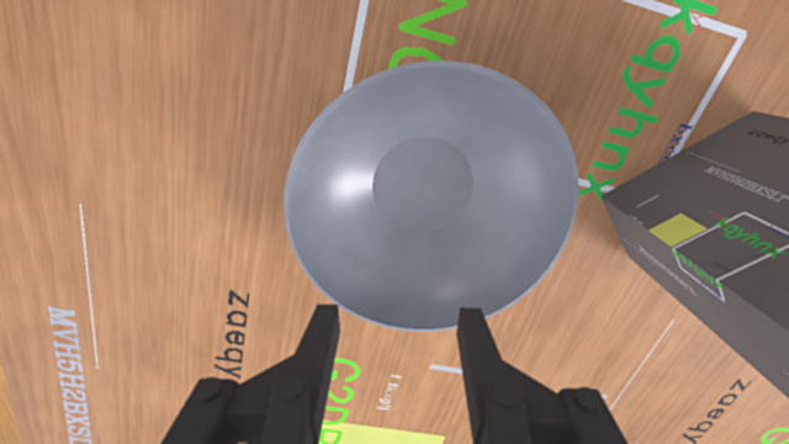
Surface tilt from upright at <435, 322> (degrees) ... 9°
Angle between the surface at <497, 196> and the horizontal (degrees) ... 31°
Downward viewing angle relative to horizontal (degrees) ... 64°
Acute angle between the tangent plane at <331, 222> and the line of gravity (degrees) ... 50°
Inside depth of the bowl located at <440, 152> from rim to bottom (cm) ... 4.2 cm
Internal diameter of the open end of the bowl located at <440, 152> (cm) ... 13.4 cm
